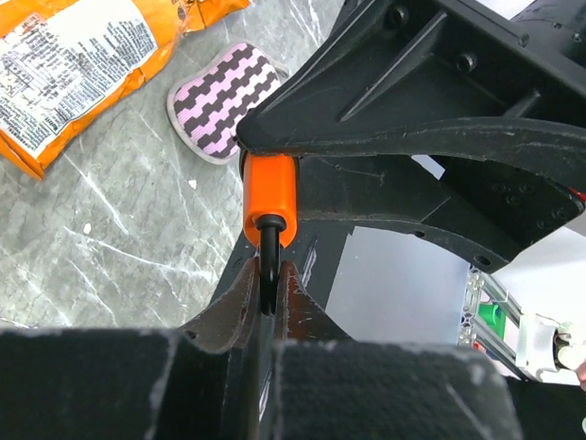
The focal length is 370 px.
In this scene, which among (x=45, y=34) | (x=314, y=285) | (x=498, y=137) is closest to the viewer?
(x=498, y=137)

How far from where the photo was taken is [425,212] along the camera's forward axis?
17.2 centimetres

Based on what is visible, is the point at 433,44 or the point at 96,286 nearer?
the point at 433,44

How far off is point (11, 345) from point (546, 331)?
1.087 meters

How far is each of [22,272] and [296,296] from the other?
0.264m

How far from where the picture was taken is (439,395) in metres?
0.031

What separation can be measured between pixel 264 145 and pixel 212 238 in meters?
0.272

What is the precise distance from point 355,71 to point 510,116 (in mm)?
52

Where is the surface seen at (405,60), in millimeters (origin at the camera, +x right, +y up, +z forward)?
(37, 52, 122)

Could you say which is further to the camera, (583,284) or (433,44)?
(583,284)

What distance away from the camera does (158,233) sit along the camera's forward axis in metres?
0.343

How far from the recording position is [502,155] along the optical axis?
11.6cm

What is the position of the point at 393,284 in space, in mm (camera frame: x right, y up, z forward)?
(160, -102, 588)

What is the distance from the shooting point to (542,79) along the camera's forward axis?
0.355 feet

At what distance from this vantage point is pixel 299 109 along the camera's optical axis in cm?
12.5

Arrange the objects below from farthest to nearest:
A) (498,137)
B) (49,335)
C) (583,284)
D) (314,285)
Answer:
(583,284)
(314,285)
(498,137)
(49,335)

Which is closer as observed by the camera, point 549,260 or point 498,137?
point 498,137

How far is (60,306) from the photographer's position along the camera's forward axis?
0.285 metres

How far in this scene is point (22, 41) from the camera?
0.847 ft

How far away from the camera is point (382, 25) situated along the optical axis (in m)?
0.133

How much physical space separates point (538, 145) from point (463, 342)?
73.0 centimetres

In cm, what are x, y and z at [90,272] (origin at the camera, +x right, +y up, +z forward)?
(-16.7, -4.3, 30.1)

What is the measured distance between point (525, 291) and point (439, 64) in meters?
1.620
